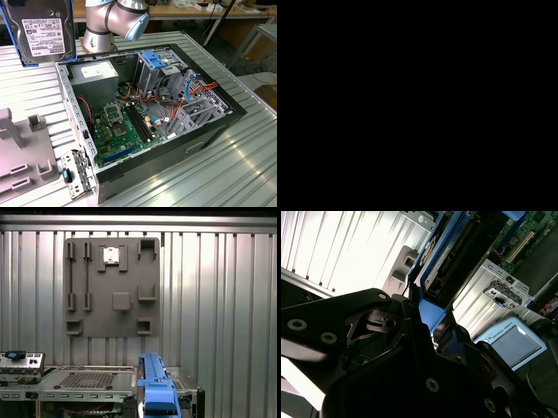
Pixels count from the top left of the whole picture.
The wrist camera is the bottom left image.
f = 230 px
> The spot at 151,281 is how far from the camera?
Estimated at 50.2 centimetres.
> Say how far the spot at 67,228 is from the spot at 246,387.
It's about 53.8 centimetres.
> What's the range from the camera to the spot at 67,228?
The spot at 67,228 sits about 50.9 centimetres away.
